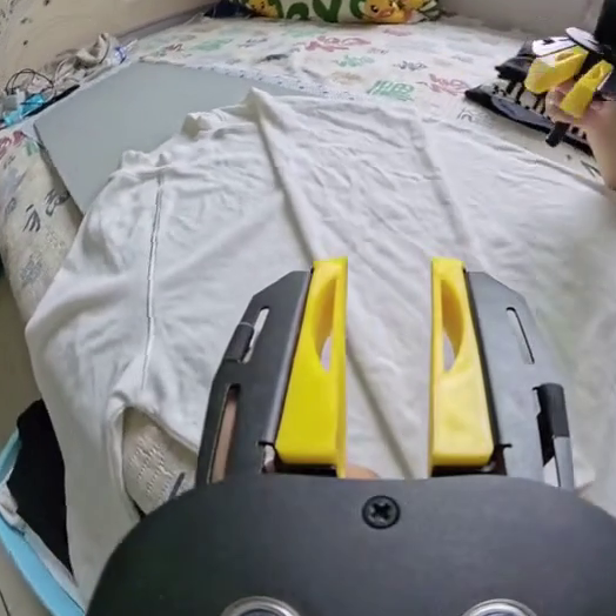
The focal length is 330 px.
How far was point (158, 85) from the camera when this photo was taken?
1.021m

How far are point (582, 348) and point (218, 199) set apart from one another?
0.607 m

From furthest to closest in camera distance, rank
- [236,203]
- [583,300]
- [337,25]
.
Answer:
[337,25] → [236,203] → [583,300]

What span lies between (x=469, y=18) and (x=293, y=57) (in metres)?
1.615

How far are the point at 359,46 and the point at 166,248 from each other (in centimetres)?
116.9

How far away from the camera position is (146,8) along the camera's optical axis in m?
1.713

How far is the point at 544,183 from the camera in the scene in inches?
19.08

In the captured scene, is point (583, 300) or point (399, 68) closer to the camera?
point (583, 300)

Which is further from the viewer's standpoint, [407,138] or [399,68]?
[399,68]

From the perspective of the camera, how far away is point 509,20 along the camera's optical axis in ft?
4.469

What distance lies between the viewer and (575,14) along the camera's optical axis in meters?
1.038

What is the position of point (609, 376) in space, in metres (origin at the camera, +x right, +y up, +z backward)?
(0.369, -0.107, -0.301)

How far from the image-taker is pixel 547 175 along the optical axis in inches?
19.64

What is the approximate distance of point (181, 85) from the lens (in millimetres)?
981

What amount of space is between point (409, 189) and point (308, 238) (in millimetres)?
195

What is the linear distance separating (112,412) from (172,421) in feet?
0.307

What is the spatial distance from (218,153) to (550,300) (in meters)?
0.661

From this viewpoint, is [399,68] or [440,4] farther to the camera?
[440,4]

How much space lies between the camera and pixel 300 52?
1.034 m

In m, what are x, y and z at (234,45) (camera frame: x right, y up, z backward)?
(-0.428, 1.210, -1.264)

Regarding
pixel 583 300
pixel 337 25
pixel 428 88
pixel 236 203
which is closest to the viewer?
pixel 583 300

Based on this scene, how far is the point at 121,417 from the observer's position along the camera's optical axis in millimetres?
383

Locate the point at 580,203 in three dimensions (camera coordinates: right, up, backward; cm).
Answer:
(49.4, 17.9, -44.5)
